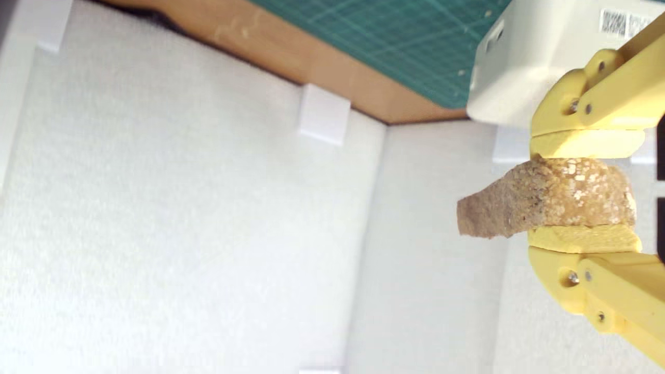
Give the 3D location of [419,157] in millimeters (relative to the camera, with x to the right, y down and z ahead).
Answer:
(139, -53, 550)

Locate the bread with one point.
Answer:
(550, 205)

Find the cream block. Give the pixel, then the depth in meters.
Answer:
(530, 57), 0.226 meters

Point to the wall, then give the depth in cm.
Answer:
[182, 234], 41.6 cm

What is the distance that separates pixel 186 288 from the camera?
424mm

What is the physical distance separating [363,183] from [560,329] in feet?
0.990

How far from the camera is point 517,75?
235mm

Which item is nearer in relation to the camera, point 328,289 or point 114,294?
point 114,294

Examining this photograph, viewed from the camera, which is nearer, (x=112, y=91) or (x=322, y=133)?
(x=112, y=91)

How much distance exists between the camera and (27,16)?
1.048 ft

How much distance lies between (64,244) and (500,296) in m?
0.448

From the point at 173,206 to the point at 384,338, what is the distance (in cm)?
33.6

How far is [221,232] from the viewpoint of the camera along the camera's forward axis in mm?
443

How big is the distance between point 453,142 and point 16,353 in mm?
527

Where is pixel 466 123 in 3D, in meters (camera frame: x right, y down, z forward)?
(0.190, -0.093, 0.508)

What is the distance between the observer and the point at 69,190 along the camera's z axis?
13.89 inches

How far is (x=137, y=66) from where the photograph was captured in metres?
0.377

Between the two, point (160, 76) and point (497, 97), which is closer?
point (497, 97)

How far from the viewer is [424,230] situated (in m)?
0.523

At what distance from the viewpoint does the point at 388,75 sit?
41.0cm
